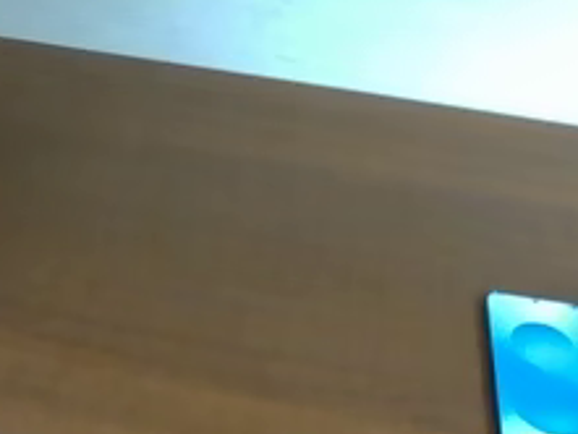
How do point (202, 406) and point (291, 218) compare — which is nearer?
point (202, 406)

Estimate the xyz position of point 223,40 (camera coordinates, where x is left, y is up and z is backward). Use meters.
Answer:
(0.070, 0.181, -0.877)

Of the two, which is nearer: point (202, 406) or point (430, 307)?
point (202, 406)

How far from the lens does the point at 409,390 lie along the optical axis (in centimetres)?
59.4

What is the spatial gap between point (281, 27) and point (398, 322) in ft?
1.17

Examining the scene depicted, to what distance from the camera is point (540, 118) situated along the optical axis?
898 mm

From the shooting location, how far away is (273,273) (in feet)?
2.19

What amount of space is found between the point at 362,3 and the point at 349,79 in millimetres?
83

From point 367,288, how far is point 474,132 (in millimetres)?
271

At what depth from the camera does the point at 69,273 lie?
0.63m

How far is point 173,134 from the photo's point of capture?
795mm

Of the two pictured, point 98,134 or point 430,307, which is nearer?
point 430,307

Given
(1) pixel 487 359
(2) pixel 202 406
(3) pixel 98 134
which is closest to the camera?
(2) pixel 202 406

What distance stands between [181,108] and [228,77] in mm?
81

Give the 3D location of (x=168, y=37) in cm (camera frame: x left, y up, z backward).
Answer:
(12.7, 18.6, -88.0)

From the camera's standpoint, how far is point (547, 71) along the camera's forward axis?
867 mm

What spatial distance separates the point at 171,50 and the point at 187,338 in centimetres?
39.3

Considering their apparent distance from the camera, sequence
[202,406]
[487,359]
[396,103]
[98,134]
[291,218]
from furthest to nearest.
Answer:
[396,103]
[98,134]
[291,218]
[487,359]
[202,406]

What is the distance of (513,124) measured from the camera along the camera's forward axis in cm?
89.0

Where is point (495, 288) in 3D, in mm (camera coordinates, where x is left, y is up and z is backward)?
(-158, -56, -689)

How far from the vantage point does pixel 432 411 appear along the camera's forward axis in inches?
22.96

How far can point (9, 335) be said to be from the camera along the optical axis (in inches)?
22.67

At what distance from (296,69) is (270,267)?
0.959 feet
